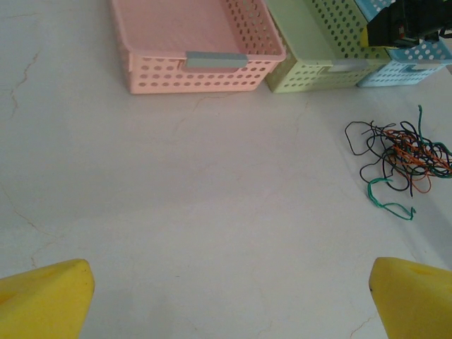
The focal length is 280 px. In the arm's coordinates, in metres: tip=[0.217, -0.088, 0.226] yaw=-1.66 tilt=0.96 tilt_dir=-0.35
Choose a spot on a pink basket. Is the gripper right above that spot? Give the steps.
Pink basket: at (182, 46)
Spot straight below the gripper: (155, 296)
Offset right in the picture: about 0.000 m
Offset up in the picture: about 0.343 m
Picture right, in the arm's axes = (cos(yaw), sin(yaw)) = (cos(-1.66), sin(-1.66)) = (-0.089, -0.996)
Picture up, in the arm's axes = (-sin(yaw), cos(yaw)) = (0.996, -0.089)
Move = offset right * picture right + offset up * picture up = 0.000 * (-0.089, -0.996) + 0.343 * (0.996, -0.089) = (0.342, -0.031) m
Goal = tip + move = (0.217, -0.088) + (0.342, -0.031) = (0.559, -0.119) m
Distance to move = sqrt(0.342^2 + (-0.031)^2) = 0.343 m
Lined up (within 0.02 m)? 0.343 >= 0.02, so no
